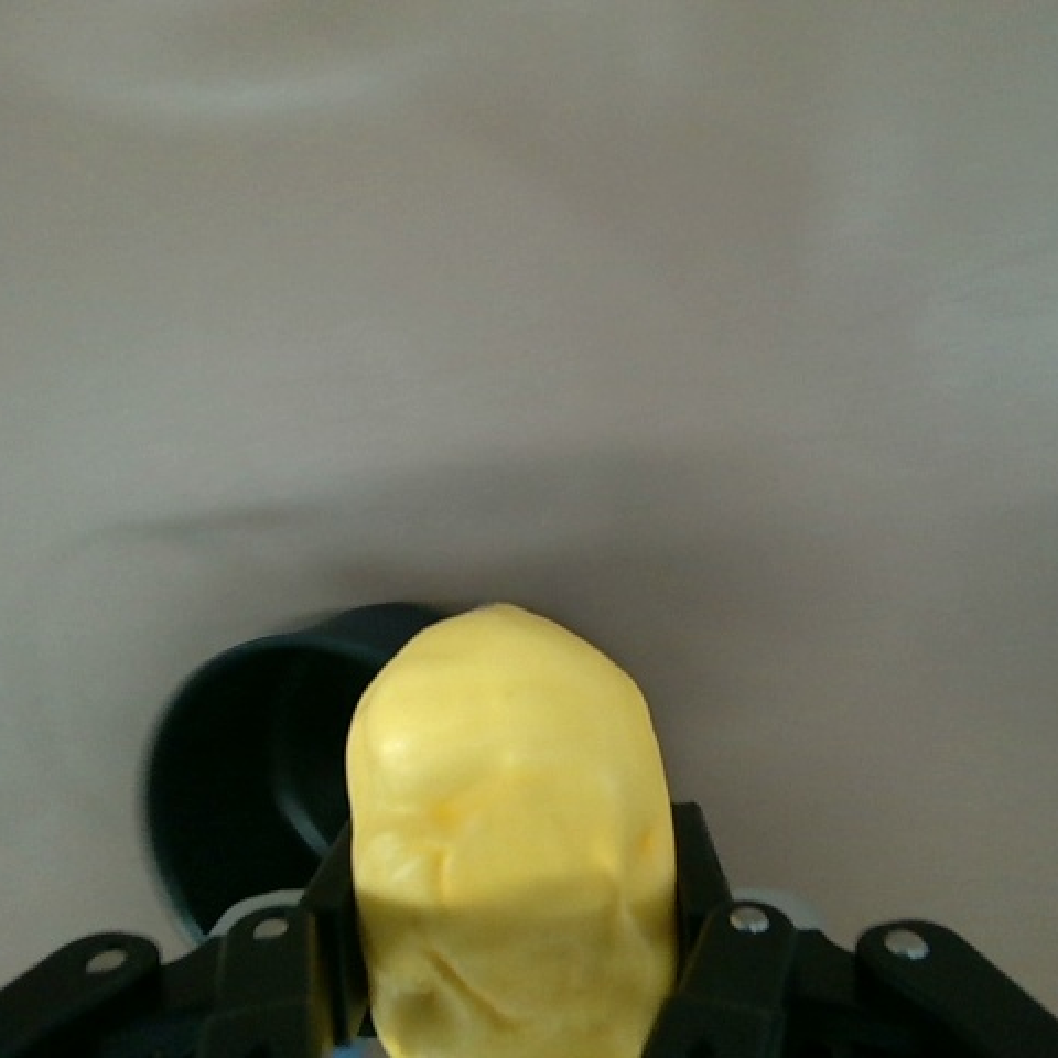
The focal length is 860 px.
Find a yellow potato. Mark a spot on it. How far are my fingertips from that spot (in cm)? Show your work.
Where the fingertips would meet: pixel (529, 843), depth ≈ 16.4 cm
Yellow potato: pixel (508, 787), depth ≈ 12.5 cm
Ahead = object depth - fingertip depth = 12.5 - 16.4 = -3.9 cm
Right of the fingertips ≈ 0.0 cm
Down from the fingertips ≈ -2.2 cm
Straight-line distance = √(ahead² + right² + down²) = √((-3.9)² + 0.0² + (-2.2)²) = 4.5 cm
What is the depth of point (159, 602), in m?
0.412
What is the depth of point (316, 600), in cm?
39.3
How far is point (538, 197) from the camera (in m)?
0.353
